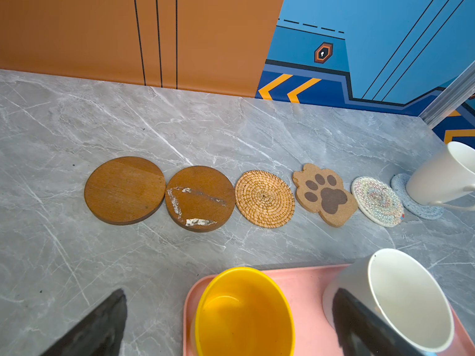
Query: How far is the yellow cup at 242,331 displaced vertically from the end effector's aim, in the end effector frame? A rough figure will do.
Result: 16 cm down in the tool frame.
Query: Determine the axial distance between the fingertips and the paw coaster at 323,197. A rough figure will do.
Result: That'd be 27 cm.
Query: Would you say the paw coaster at 323,197 is left or right of the gripper?
Result: That's right.
Query: how far forward must the claw go to be level with the yellow cup at 242,331
A rough figure will do.
Result: About 8 cm.
Query: Operator check: the yellow cup at 242,331 left or right of TCP?
Result: Looks like right.
